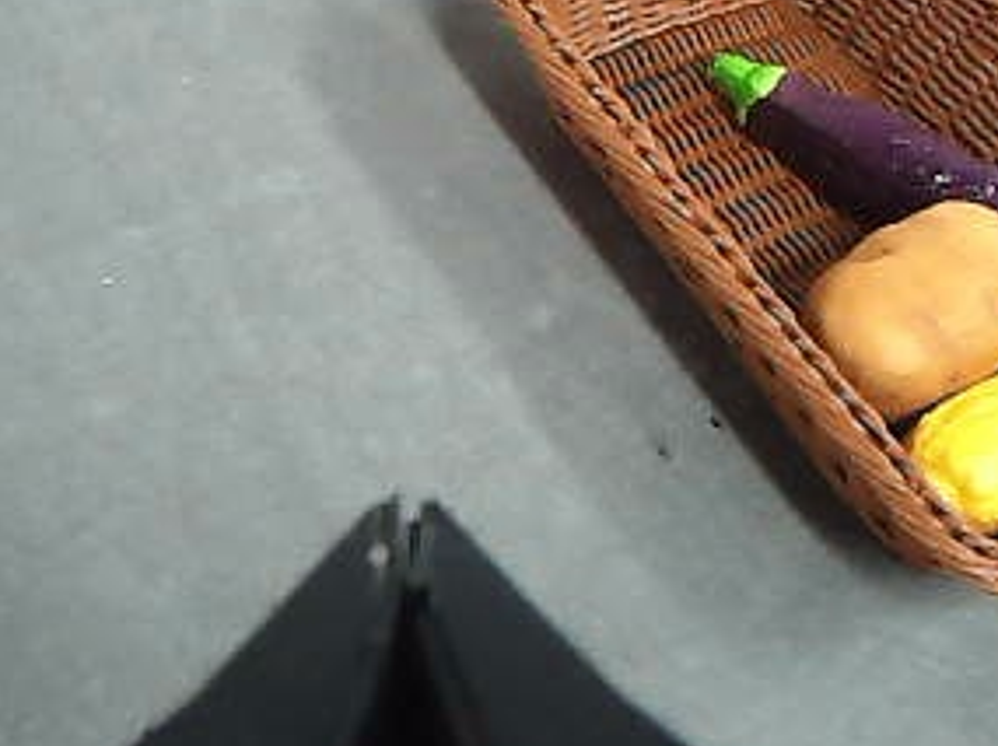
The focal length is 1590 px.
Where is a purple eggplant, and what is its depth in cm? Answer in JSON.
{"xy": [880, 162], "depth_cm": 57.0}
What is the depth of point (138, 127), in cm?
57.4
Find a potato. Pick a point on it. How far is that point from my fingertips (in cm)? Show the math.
Where the fingertips would meet: at (404, 555), depth ≈ 13.3 cm
Potato: at (919, 316), depth ≈ 49.8 cm
Ahead = object depth - fingertip depth = 49.8 - 13.3 = 36.5 cm
Right of the fingertips ≈ 16.1 cm
Down from the fingertips ≈ -0.1 cm
Total distance = sqrt(ahead^2 + right^2 + down^2) = sqrt(36.5^2 + 16.1^2 + (-0.1)^2) = 39.9 cm
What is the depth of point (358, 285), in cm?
54.7
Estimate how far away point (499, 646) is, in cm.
10.2
